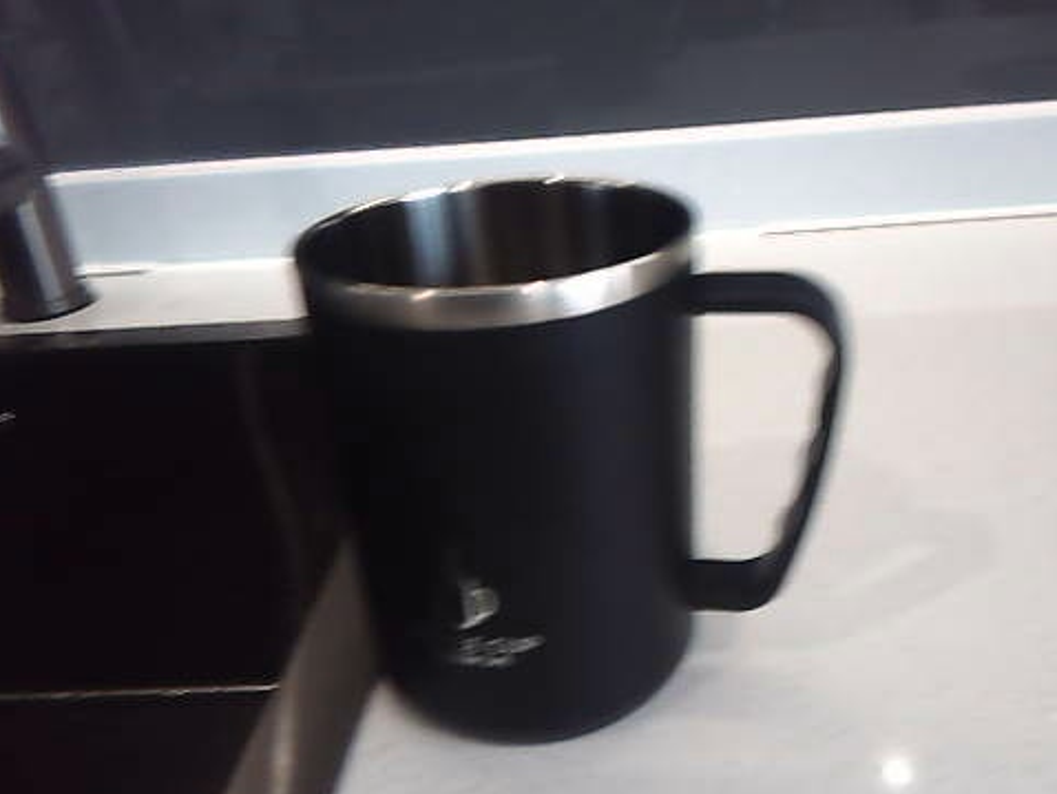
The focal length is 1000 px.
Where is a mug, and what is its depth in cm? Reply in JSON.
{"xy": [500, 326], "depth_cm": 17.6}
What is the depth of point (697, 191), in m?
0.56
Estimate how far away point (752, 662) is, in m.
0.26
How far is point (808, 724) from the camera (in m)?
0.23
